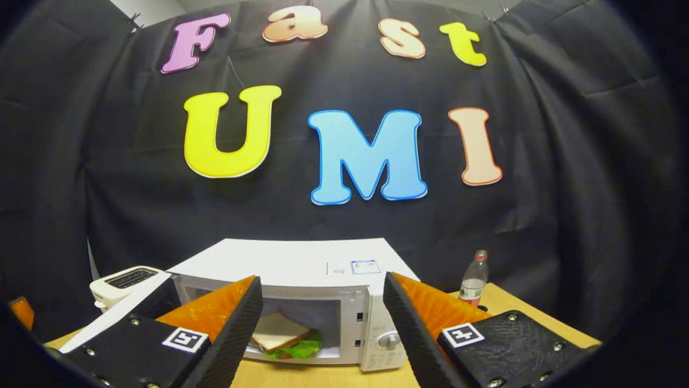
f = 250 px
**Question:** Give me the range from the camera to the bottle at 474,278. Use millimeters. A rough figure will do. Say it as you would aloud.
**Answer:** four hundred seventy-one millimetres

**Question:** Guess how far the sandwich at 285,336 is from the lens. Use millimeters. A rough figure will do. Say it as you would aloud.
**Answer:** three hundred fifty-three millimetres

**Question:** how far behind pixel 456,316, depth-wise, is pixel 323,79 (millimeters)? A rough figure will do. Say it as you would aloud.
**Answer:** five hundred sixty-five millimetres

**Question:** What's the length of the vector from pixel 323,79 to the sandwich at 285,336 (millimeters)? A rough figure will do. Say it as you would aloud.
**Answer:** seven hundred fifty-six millimetres

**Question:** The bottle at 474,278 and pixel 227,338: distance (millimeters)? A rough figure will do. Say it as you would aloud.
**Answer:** five hundred fifty-three millimetres

